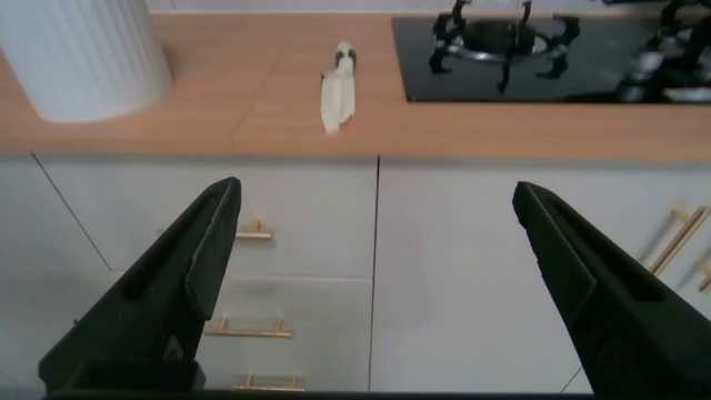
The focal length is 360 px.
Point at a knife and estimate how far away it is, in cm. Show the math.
Position in the image: (337, 90)
Opposite edges: (320, 87), (354, 88)
Size in pixels = sqrt((354 - 320)**2 + (88 - 87)**2) = 34 px
True size ~ 4.1 cm
Distance from the camera = focal length * true size / size in pixels = 360 * 4.1 / 34 = 43.4 cm
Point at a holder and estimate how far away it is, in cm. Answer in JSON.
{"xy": [82, 56], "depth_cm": 35.3}
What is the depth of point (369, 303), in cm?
53.6
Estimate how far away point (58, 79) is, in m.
0.35
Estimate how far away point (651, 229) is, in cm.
42.8
